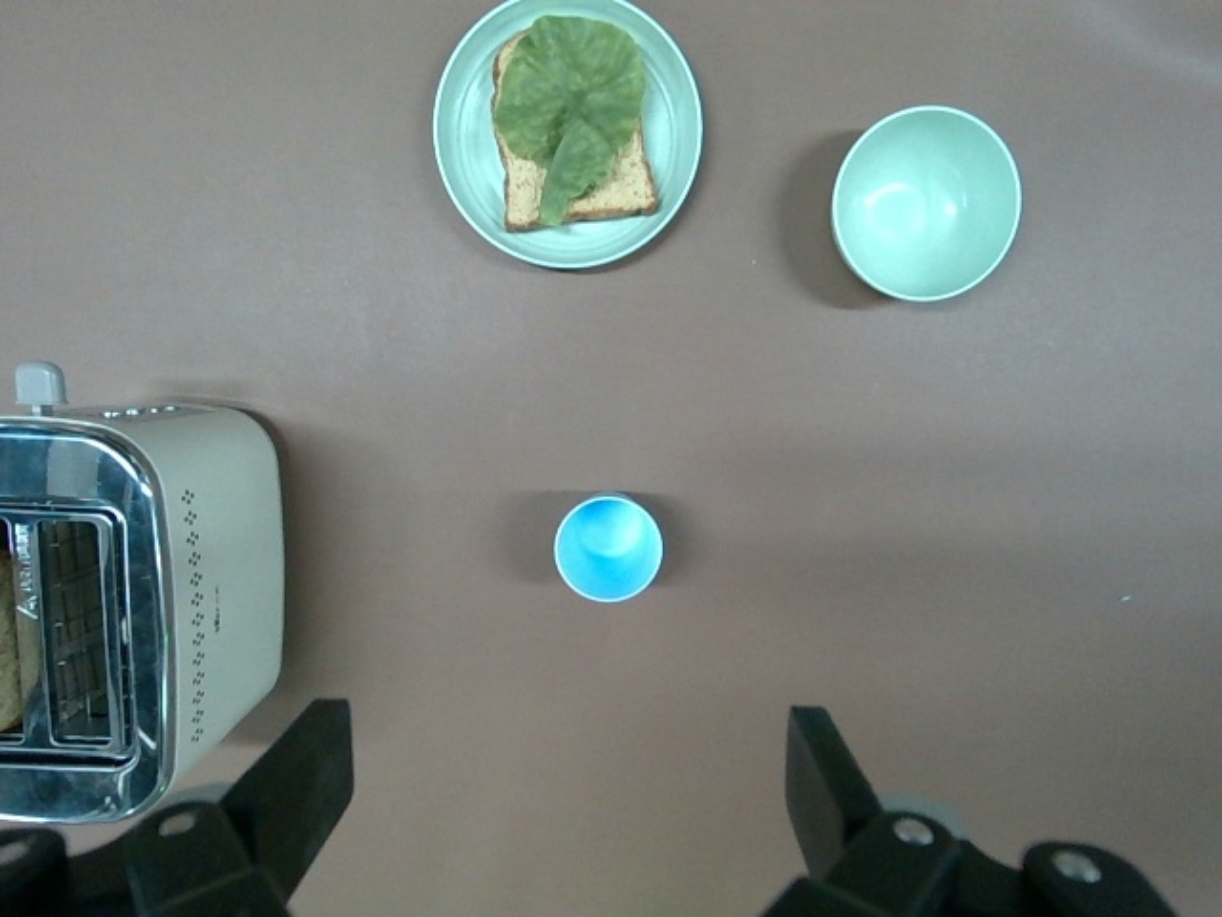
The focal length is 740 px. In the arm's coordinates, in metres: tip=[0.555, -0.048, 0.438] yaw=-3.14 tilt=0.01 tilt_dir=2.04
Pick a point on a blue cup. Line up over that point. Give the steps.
Blue cup: pixel (608, 543)
Where the gripper would land: (601, 494)
Gap right in the image: about 0.005 m
Gap up in the image: about -0.044 m
Image right, in the arm's axes = (cos(yaw), sin(yaw)) = (cos(-3.14), sin(-3.14)) = (-1.000, -0.002)
Image up, in the arm's axes = (-sin(yaw), cos(yaw)) = (0.002, -1.000)
Move = gap right * image right + gap up * image up = 0.005 * (-1.000, -0.002) + (-0.044) * (0.002, -1.000) = (-0.005, 0.044) m
New position = tip + move = (0.555, -0.048) + (-0.005, 0.044) = (0.550, -0.004) m
Distance to move = sqrt((-0.005)^2 + 0.044^2) = 0.044 m
Lined up to begin with (within 0.02 m)? 0.044 >= 0.02, so no
